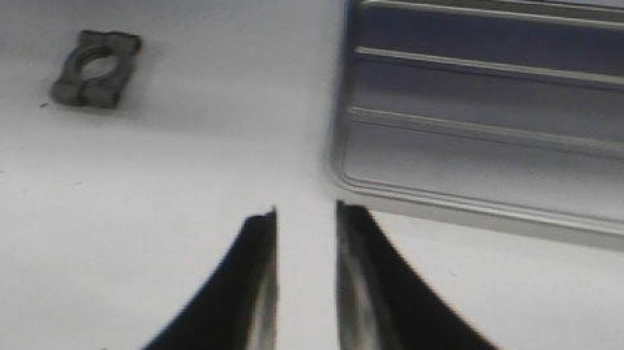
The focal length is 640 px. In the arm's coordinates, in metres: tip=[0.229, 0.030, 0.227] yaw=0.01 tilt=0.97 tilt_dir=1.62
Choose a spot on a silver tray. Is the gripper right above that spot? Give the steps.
Silver tray: at (560, 113)
Spot straight below the gripper: below the image
Offset right in the image ≈ 0.134 m
Offset up in the image ≈ 0.157 m
Image right, in the arm's axes = (cos(yaw), sin(yaw)) = (cos(0.01), sin(0.01)) = (1.000, 0.010)
Image up, in the arm's axes = (-sin(yaw), cos(yaw)) = (-0.010, 1.000)
Move = offset right × image right + offset up × image up = 0.134 × (1.000, 0.010) + 0.157 × (-0.010, 1.000) = (0.132, 0.158) m
New position = tip + move = (0.229, 0.030) + (0.132, 0.158) = (0.361, 0.188) m
Length of the move = √(0.132² + 0.158²) = 0.206 m
Lined up (within 0.02 m)? 0.206 ≥ 0.02, so no
